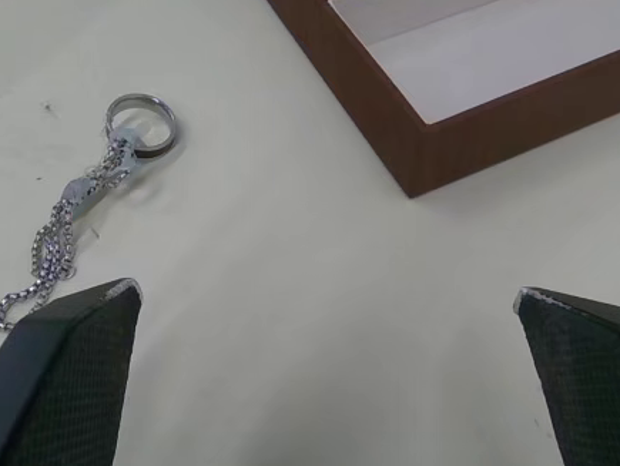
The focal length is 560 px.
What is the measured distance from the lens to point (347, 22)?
0.19 m

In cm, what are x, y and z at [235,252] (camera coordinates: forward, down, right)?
(15.7, 0.6, -2.1)

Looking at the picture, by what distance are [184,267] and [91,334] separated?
78 mm

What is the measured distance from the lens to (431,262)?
0.15m

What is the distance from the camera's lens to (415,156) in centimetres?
15.0

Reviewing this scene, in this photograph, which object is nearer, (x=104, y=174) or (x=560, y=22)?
(x=104, y=174)

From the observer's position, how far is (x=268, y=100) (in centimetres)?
19.1

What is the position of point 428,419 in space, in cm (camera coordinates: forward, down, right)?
(12.6, 4.3, 2.7)

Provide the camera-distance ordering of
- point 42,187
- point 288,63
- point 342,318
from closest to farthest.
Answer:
point 342,318, point 42,187, point 288,63

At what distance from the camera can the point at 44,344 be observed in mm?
68

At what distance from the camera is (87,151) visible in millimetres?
178

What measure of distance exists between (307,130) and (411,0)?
0.06 m

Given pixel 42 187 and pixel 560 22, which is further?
pixel 560 22

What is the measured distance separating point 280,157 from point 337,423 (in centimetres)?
8.6

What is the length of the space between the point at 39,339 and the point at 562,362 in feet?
0.25

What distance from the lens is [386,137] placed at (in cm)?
16.4

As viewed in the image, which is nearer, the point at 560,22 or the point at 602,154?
the point at 602,154

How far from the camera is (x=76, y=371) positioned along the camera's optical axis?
70mm

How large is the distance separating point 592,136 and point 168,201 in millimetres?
134

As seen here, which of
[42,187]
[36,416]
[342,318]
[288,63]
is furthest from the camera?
[288,63]

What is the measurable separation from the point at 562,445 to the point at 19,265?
14.3 cm

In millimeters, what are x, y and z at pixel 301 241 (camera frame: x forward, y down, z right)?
(159, 3, -3)

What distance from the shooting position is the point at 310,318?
5.71 inches
